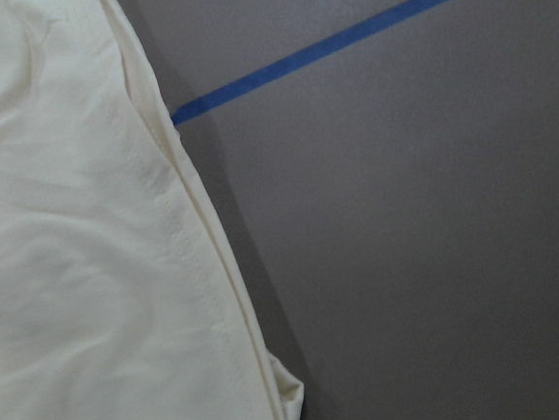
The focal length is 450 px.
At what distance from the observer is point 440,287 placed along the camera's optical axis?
0.710ft

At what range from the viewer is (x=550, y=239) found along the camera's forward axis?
0.21m

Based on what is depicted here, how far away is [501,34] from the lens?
0.23 m

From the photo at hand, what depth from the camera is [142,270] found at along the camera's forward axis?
0.24 m

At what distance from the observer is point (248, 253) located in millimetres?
237

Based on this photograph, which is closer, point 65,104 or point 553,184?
point 553,184

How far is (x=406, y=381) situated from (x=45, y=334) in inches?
7.42

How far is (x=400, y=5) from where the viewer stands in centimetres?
24.6

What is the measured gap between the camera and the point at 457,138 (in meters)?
0.23

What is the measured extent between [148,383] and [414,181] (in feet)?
0.56

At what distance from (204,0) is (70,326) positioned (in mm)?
204

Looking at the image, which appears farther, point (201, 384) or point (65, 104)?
point (65, 104)

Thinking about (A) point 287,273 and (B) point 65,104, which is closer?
(A) point 287,273

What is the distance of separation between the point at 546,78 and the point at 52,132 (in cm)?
27.2

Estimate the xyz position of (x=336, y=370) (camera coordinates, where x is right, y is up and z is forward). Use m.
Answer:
(0.028, -0.078, 0.217)

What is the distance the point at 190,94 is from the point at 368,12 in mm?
111

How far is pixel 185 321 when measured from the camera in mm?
231

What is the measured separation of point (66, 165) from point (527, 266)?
250mm

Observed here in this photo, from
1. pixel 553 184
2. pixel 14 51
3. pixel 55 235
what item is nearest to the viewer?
pixel 553 184

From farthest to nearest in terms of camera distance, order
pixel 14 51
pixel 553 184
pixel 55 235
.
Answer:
1. pixel 14 51
2. pixel 55 235
3. pixel 553 184

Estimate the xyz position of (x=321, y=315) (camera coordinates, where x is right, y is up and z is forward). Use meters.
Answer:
(0.021, -0.053, 0.224)

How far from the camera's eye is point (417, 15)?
243 mm

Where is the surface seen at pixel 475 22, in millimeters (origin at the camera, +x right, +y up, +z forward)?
(105, 100, 236)
